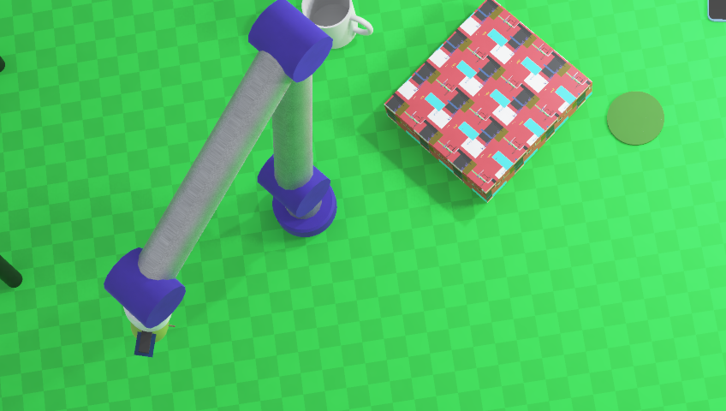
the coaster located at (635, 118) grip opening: 0.09 m.
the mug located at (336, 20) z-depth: 3.21 m.
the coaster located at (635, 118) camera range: 3.11 m.
